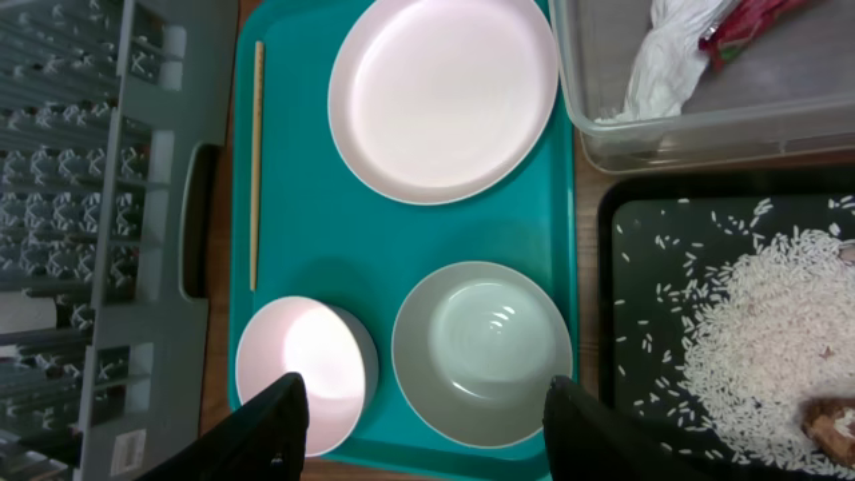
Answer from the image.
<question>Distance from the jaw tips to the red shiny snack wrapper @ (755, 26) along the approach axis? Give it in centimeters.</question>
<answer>Moving straight along its axis, the tool tip reaches the level of the red shiny snack wrapper @ (755, 26) after 21.4 cm.</answer>
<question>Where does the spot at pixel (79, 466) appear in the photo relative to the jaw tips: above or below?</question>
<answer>In the photo, the spot at pixel (79, 466) is below the jaw tips.</answer>
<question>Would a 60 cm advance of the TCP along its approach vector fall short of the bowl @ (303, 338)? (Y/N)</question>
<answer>N</answer>
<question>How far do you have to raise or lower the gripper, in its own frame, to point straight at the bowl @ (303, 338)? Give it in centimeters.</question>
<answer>The up/down move of the end effector in its own frame that lines it up with the bowl @ (303, 338) is 16.0 cm down.</answer>
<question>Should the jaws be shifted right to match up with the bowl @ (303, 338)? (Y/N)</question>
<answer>N</answer>
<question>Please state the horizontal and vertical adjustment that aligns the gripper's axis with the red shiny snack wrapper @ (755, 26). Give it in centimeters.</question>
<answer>To center the red shiny snack wrapper @ (755, 26) on the tool axis, the gripper moves 19.6 cm right and 8.0 cm up.</answer>
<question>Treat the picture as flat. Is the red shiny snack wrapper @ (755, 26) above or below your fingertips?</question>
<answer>The red shiny snack wrapper @ (755, 26) appears above the fingertips in the picture.</answer>
